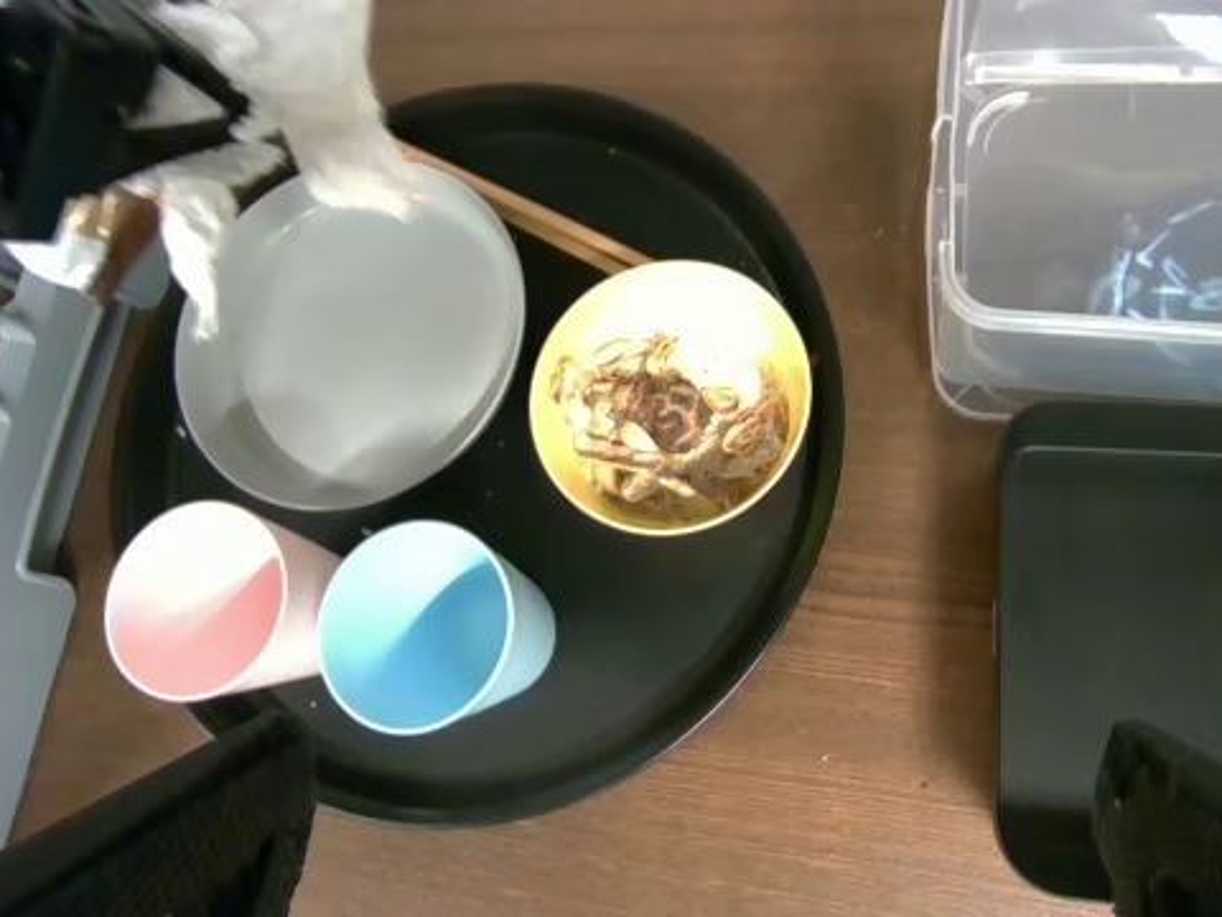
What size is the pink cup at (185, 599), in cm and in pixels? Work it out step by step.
True size ≈ 8.4 cm
Endpoints: (109, 585), (314, 624)
Apparent size = √((314 - 109)² + (624 - 585)²) = 209 px
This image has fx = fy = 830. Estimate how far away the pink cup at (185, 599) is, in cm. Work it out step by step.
Distance = focal length × true size / apparent size = 830 × 8.4 / 209 = 33.4 cm
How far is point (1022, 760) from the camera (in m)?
0.337
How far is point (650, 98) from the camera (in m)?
0.445
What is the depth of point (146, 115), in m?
0.275
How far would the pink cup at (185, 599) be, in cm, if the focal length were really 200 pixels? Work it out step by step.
Distance = focal length × true size / apparent size = 200 × 8.4 / 209 = 8.0 cm
